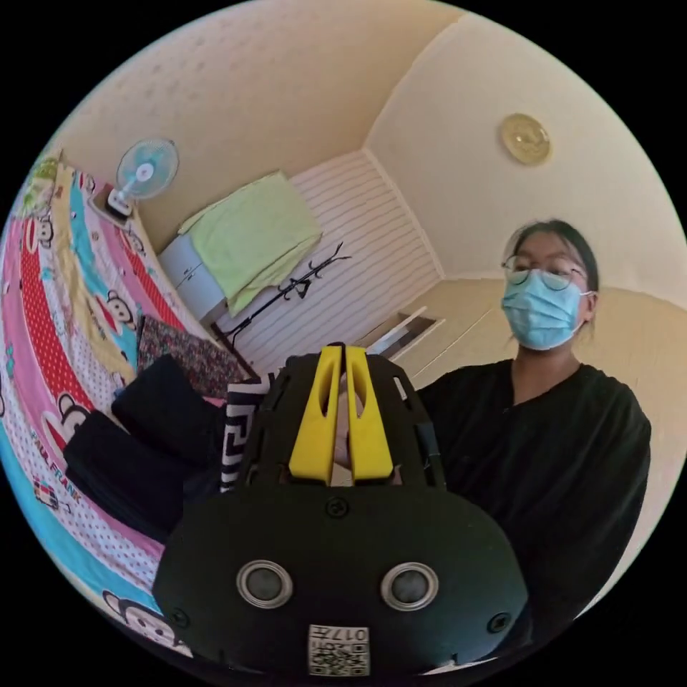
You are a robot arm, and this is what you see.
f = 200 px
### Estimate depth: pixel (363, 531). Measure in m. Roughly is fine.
0.04 m.

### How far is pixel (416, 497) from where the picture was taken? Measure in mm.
48 mm.

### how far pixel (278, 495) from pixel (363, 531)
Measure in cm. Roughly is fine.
3 cm.

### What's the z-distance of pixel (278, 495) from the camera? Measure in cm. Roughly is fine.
5 cm.

